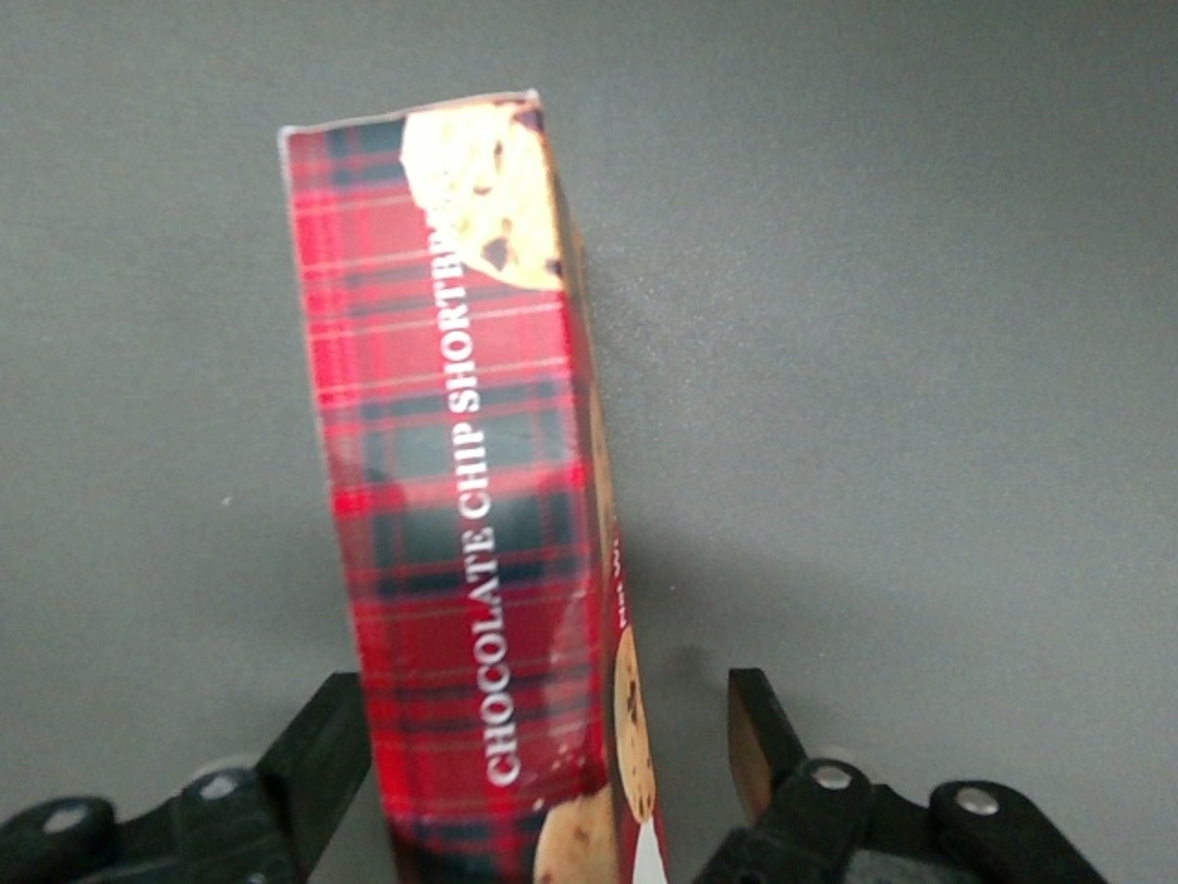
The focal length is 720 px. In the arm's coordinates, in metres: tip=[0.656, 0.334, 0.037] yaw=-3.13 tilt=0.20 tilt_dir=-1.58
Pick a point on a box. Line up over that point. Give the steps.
Box: at (438, 249)
Spot straight below the gripper: (541, 680)
Offset right in the image ≈ -0.010 m
Offset up in the image ≈ 0.079 m
Image right, in the arm's axes = (cos(yaw), sin(yaw)) = (cos(-3.13), sin(-3.13)) = (-1.000, -0.012)
Image up, in the arm's axes = (-sin(yaw), cos(yaw)) = (0.012, -1.000)
Move = offset right × image right + offset up × image up = -0.010 × (-1.000, -0.012) + 0.079 × (0.012, -1.000) = (0.011, -0.079) m
New position = tip + move = (0.656, 0.334) + (0.011, -0.079) = (0.667, 0.255) m
Distance to move = √(0.011² + (-0.079)²) = 0.080 m
Already lined up (within 0.02 m)? 0.080 ≥ 0.02, so no
